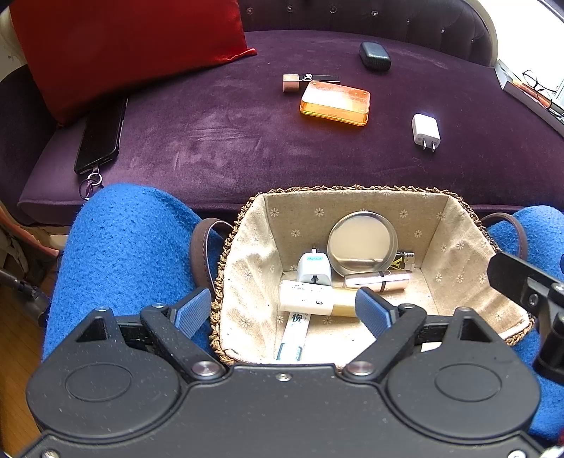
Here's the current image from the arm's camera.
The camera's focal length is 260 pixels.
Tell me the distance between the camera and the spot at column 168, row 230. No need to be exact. Around 0.16 metres
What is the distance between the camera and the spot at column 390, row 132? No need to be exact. Around 0.29 metres
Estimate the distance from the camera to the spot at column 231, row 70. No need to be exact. Around 0.37 metres
